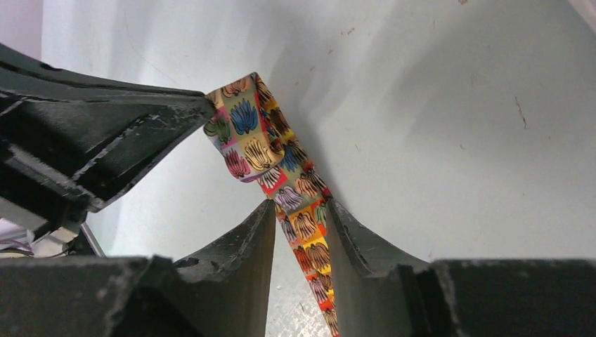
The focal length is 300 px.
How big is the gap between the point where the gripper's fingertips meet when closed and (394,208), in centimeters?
5.8

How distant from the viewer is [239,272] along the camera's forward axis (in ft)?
0.257

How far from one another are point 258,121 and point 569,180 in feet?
0.476

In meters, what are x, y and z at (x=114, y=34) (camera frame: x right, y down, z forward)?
(-0.204, -0.148, 0.329)

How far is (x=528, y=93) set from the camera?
12.8 centimetres

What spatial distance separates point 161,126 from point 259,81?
6.1cm

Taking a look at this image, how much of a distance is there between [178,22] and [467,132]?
24.6cm

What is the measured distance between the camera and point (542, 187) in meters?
0.130

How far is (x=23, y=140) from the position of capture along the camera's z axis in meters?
0.138

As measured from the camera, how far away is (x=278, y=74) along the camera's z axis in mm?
206

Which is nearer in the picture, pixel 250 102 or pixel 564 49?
pixel 564 49

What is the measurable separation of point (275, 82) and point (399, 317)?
18.2cm

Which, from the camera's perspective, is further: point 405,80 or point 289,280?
point 289,280

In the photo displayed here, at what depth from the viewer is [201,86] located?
0.255m

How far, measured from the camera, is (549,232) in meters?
0.131

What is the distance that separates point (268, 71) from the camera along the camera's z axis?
0.210 metres

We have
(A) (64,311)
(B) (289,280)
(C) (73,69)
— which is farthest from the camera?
(C) (73,69)

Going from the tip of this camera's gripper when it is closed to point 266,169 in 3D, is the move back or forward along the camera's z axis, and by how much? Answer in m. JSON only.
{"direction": "forward", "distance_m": 0.025}

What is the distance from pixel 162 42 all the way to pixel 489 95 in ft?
0.888

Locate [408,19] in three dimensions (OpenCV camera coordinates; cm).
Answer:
(5.5, -7.6, 15.2)

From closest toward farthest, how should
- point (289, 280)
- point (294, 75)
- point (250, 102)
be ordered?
1. point (250, 102)
2. point (294, 75)
3. point (289, 280)

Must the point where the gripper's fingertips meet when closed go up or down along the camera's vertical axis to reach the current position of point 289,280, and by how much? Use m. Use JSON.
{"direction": "down", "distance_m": 0.066}

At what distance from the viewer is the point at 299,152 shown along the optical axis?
0.192 m

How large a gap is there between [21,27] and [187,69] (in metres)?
0.418

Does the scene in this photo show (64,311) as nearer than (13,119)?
Yes

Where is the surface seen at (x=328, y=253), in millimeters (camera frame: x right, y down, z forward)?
(18, 54, 193)

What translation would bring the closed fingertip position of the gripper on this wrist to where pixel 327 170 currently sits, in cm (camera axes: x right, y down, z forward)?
(1.8, -1.7, 4.5)
